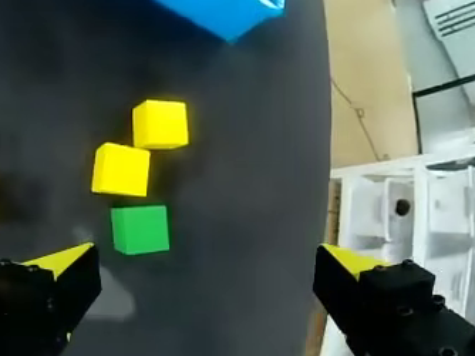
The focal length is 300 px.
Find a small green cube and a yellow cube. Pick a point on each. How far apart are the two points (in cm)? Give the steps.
Small green cube: at (138, 225), depth ≈ 17.8 cm
Yellow cube: at (159, 121), depth ≈ 19.7 cm
Gap in the image plane ≈ 6.6 cm
Depth gap = 19.7 - 17.8 = 1.9 cm
Distance = √(gap in the image plane² + depth gap²) = √(6.6² + 1.9²) = 6.9 cm
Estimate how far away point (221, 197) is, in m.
0.241
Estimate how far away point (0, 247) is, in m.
0.144
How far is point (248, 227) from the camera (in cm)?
25.1
